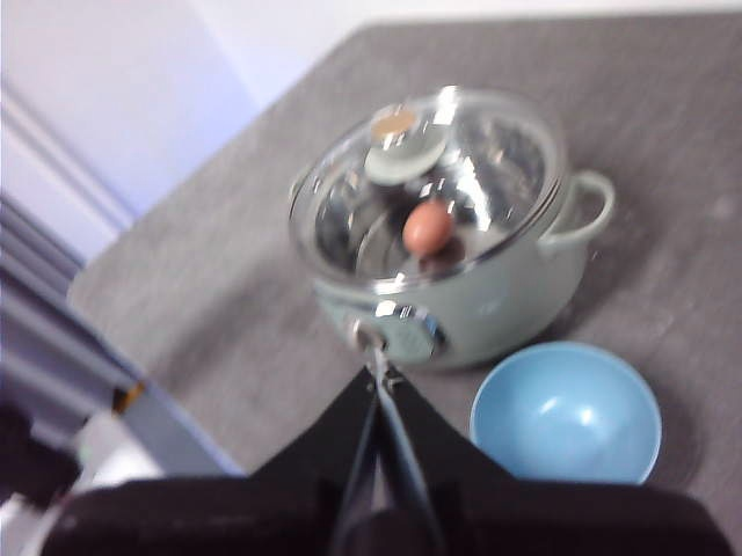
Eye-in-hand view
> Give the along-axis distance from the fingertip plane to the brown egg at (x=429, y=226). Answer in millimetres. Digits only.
341
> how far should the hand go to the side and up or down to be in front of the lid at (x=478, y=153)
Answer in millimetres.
94 right, 2 up
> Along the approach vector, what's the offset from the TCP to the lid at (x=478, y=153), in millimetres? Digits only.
388
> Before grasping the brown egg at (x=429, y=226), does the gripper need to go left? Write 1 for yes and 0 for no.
0
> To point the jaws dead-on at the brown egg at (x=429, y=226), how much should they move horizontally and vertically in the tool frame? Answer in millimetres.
45 right, 56 down
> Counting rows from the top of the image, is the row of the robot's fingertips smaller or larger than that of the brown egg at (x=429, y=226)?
larger
